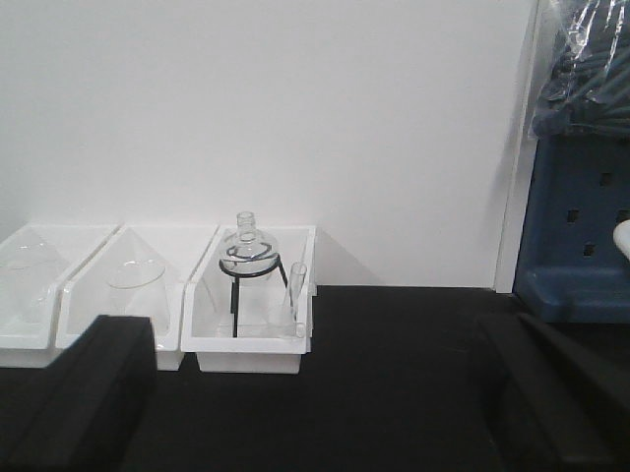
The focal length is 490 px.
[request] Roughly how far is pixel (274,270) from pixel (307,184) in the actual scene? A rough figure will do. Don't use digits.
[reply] one hundred fifty-nine millimetres
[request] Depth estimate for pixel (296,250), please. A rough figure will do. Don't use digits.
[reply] seven hundred thirty-five millimetres
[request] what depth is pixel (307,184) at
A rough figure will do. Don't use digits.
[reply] seven hundred thirty-two millimetres
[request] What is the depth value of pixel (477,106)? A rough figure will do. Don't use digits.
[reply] six hundred seventy-one millimetres
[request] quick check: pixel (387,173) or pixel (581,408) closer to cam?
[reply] pixel (581,408)
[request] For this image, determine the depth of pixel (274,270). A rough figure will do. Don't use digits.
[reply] six hundred thirty-seven millimetres
